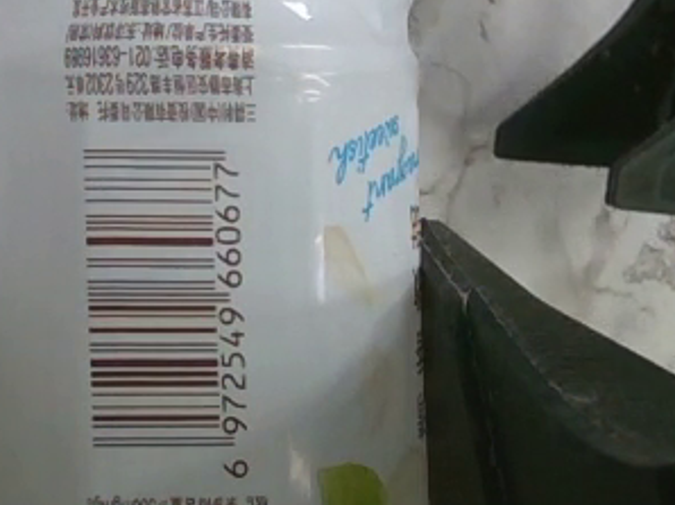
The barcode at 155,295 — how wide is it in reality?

I'd say 0.015 meters.

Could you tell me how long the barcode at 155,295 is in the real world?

Around 0.030 meters, longest side.

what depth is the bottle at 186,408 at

0.101 meters or so.

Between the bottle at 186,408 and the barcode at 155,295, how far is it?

Looks like 0.012 meters.

